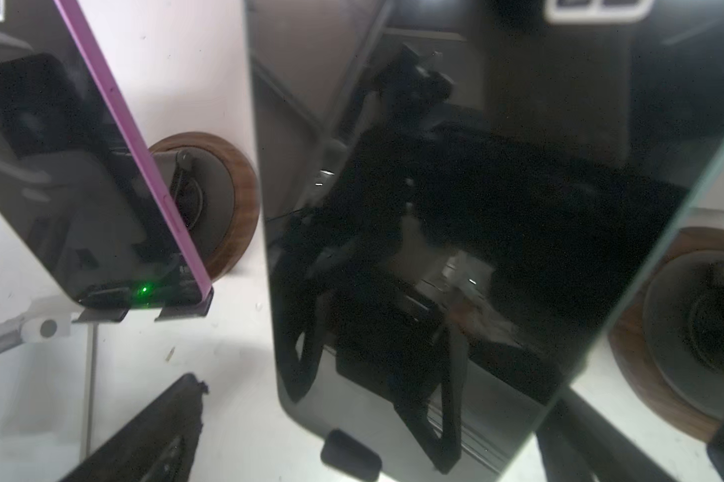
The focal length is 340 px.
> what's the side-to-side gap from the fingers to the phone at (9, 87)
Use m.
Probably 0.119 m to the left.
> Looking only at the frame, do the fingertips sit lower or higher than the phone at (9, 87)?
The fingertips are lower in the frame.
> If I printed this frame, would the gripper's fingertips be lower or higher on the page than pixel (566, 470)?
In the frame, the gripper's fingertips appear higher than pixel (566, 470).
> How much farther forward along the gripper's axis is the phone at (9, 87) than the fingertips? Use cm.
About 5.0 cm, forward only.
